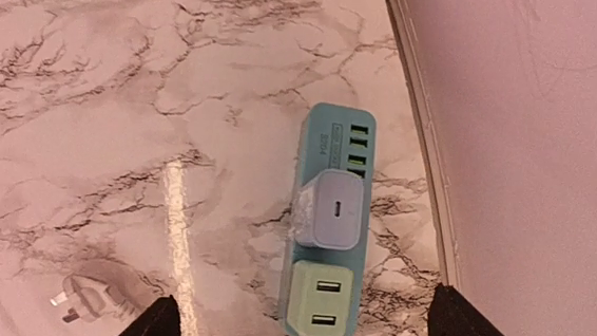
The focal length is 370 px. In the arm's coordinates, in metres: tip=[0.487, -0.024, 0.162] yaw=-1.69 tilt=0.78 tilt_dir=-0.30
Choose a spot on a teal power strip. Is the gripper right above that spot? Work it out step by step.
Teal power strip: pixel (338, 132)
Going straight down, the gripper lands at: (259, 276)
Offset right in the picture ≈ 0.051 m
Offset up in the picture ≈ 0.097 m
Picture right, in the arm's axes = (cos(yaw), sin(yaw)) = (cos(-1.69), sin(-1.69)) = (-0.119, -0.993)
Picture up, in the arm's axes = (-sin(yaw), cos(yaw)) = (0.993, -0.119)
Move = offset right * picture right + offset up * picture up = 0.051 * (-0.119, -0.993) + 0.097 * (0.993, -0.119) = (0.090, -0.062) m
Goal = tip + move = (0.487, -0.024) + (0.090, -0.062) = (0.577, -0.086) m
Length of the move = sqrt(0.090^2 + (-0.062)^2) = 0.109 m
Lined up (within 0.02 m)? 0.109 >= 0.02, so no
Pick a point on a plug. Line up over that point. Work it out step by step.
Plug: pixel (321, 291)
Going straight down, the gripper lands at: (259, 276)
Offset right in the picture ≈ 0.026 m
Offset up in the picture ≈ -0.003 m
Picture right, in the arm's axes = (cos(yaw), sin(yaw)) = (cos(-1.69), sin(-1.69)) = (-0.119, -0.993)
Picture up, in the arm's axes = (-sin(yaw), cos(yaw)) = (0.993, -0.119)
Move = offset right * picture right + offset up * picture up = 0.026 * (-0.119, -0.993) + (-0.003) * (0.993, -0.119) = (-0.006, -0.025) m
Goal = tip + move = (0.487, -0.024) + (-0.006, -0.025) = (0.481, -0.049) m
Length of the move = sqrt((-0.006)^2 + (-0.025)^2) = 0.026 m
Lined up before moving (within 0.02 m)? 0.026 >= 0.02, so no
